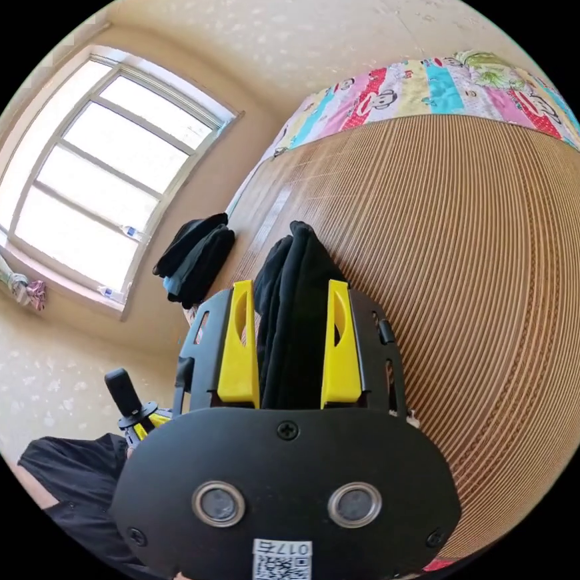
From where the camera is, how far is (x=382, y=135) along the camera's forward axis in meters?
0.381

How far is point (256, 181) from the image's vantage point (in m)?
0.853

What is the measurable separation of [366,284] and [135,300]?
1.569 meters

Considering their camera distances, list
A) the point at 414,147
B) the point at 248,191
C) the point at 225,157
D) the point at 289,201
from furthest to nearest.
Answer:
the point at 225,157, the point at 248,191, the point at 289,201, the point at 414,147

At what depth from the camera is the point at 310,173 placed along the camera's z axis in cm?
54.8

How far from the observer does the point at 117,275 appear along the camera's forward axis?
1.114 metres

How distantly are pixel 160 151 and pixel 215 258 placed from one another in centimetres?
130.8

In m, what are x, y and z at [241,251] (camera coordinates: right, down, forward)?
(-0.178, -0.144, 0.666)

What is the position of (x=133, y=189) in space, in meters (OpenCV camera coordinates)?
(-1.225, -0.784, 1.014)

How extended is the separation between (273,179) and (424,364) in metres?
0.820

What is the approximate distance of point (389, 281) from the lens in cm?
27.5

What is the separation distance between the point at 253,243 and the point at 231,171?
1.084 metres

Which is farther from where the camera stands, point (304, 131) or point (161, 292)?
point (161, 292)

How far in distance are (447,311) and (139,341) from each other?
1819mm

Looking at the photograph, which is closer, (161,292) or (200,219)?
(200,219)

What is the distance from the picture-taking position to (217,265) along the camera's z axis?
715 millimetres

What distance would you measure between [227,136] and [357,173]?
1.385m

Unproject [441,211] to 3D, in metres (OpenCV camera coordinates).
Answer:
(0.261, -0.132, 0.244)

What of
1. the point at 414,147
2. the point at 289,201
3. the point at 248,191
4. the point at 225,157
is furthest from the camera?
the point at 225,157

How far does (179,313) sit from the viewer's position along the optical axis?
137.9cm

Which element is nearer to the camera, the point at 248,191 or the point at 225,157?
the point at 248,191

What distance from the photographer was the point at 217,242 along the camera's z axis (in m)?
0.690

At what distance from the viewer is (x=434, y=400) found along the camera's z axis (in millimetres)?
171
